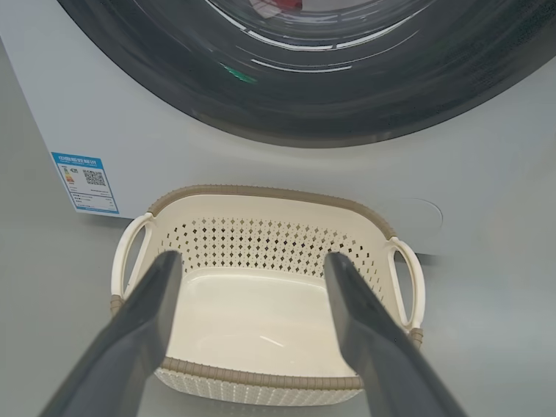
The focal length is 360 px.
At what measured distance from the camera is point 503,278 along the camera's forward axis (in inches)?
22.44

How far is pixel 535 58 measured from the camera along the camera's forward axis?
0.29 meters

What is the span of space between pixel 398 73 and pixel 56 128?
0.38 m

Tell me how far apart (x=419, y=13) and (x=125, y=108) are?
301 millimetres

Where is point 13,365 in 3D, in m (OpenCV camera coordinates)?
(-0.305, 0.181, 0.380)

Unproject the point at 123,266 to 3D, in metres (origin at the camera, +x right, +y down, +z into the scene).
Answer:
(-0.138, 0.052, 0.311)

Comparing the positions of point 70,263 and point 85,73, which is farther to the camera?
point 70,263

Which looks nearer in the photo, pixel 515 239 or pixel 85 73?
pixel 85 73

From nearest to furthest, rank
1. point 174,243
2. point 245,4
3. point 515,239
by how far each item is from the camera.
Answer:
point 245,4 < point 174,243 < point 515,239

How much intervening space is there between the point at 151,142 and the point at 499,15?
34.9 centimetres

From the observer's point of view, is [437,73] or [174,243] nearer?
[437,73]

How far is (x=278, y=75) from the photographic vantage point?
31.8 centimetres

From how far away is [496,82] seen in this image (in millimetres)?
302

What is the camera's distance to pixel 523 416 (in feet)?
1.38

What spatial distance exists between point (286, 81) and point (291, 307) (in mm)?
292

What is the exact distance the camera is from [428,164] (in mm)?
420

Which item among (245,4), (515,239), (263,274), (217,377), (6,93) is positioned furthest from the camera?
(6,93)

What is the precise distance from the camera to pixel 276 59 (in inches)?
12.40

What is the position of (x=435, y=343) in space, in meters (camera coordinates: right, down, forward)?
(0.209, 0.180, 0.474)

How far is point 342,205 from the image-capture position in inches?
17.07

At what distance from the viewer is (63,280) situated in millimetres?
465

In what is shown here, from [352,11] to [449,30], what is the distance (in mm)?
88

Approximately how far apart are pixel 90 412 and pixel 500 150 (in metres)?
0.45
